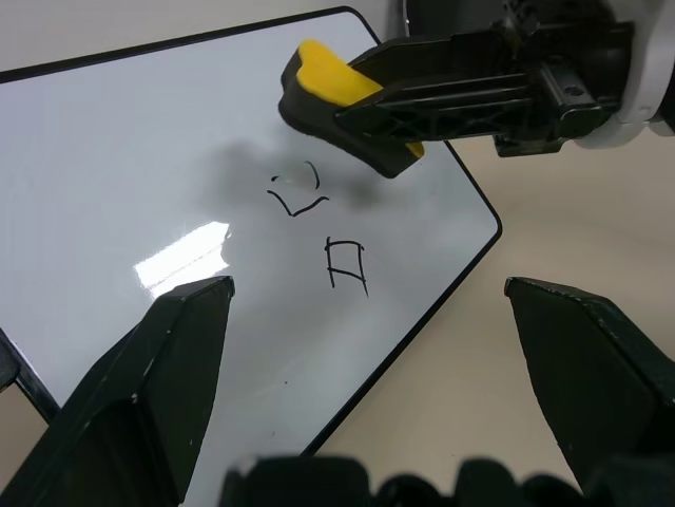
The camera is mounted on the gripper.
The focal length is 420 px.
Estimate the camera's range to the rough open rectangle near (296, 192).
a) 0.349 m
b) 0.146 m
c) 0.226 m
c
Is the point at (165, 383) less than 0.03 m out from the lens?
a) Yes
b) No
b
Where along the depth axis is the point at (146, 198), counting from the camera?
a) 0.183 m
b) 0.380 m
a
